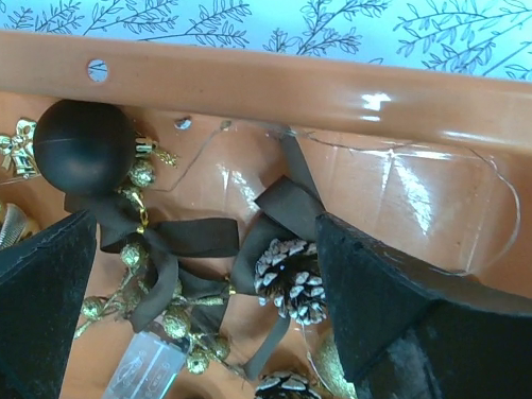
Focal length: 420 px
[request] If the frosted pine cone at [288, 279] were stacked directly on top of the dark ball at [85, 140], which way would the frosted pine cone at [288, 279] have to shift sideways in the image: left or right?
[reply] Left.
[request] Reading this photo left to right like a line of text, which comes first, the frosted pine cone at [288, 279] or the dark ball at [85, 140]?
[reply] The dark ball.
